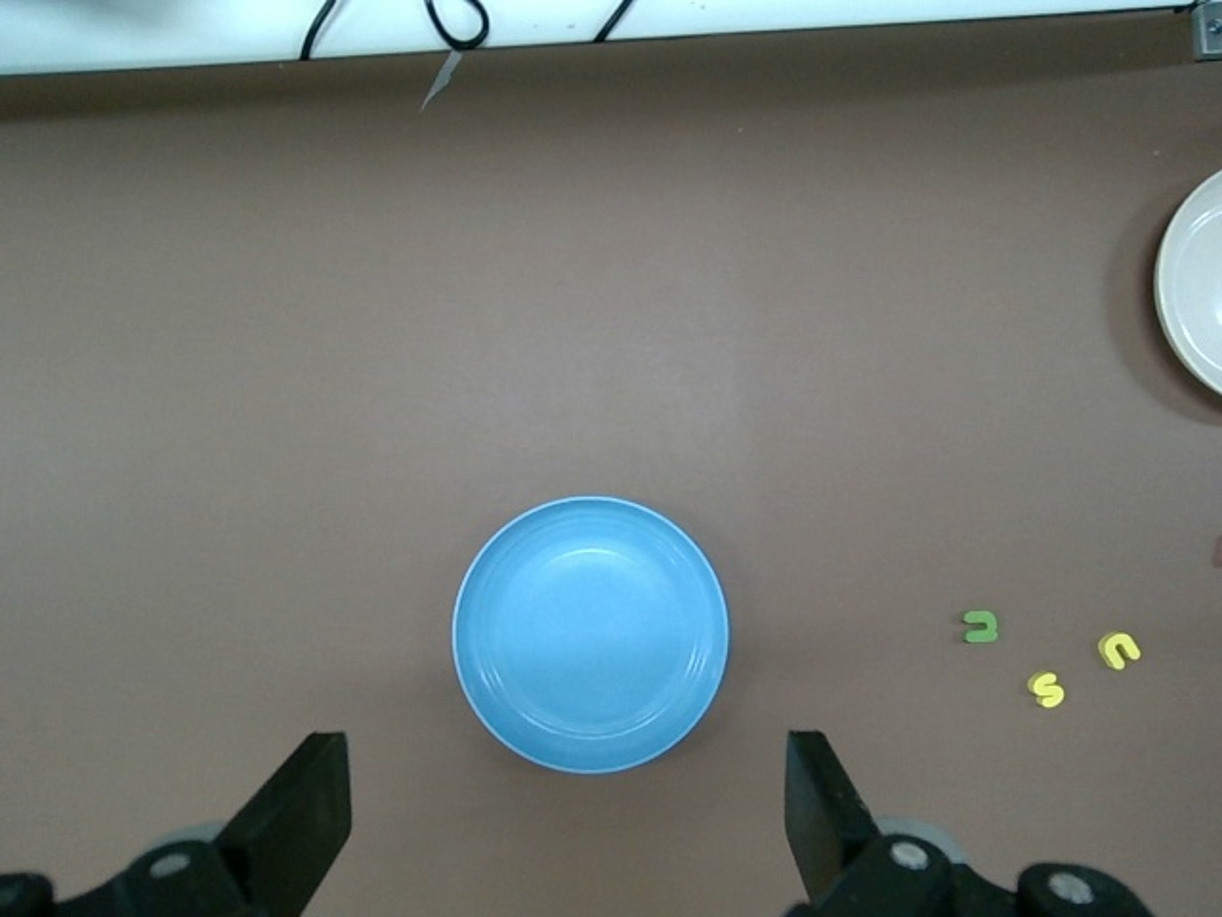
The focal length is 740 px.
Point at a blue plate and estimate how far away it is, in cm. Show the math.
Pixel: (592, 625)
Edges: (493, 732), (687, 537)
Size in the image = sqrt((687 - 493)**2 + (732 - 537)**2) = 275 px
Physical size ~ 19.9 cm
Depth = focal length * physical size / size in the image = 740 * 19.9 / 275 = 53.5 cm
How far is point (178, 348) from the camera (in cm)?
56.8
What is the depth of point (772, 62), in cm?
58.6
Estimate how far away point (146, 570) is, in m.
0.557
